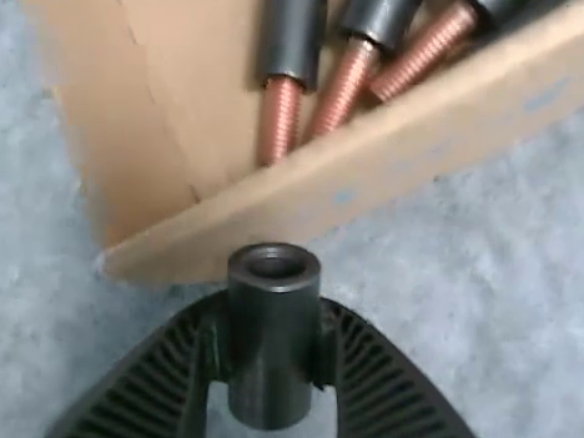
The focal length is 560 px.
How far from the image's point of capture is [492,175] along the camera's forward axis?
0.14 m

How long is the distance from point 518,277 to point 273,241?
5.9 centimetres

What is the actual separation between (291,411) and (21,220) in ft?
0.40

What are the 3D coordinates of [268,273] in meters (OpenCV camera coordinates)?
(-0.005, 0.012, 0.120)

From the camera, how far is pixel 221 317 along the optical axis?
0.12 metres

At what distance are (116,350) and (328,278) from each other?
0.226 feet

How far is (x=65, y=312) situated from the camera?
178mm

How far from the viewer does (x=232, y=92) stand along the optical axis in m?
0.17

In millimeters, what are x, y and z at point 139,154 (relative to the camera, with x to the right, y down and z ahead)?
(-40, -17, 148)

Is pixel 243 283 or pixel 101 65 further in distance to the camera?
pixel 101 65

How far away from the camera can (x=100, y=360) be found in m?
0.17

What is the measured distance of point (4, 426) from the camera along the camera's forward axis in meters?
0.18

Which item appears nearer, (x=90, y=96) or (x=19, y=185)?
(x=90, y=96)

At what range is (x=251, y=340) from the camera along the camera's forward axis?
4.36 inches

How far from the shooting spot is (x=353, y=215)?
0.469ft

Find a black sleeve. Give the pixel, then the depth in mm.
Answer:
[268, 330], 109 mm

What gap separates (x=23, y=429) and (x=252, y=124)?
4.64 inches

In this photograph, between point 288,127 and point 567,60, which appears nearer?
point 567,60
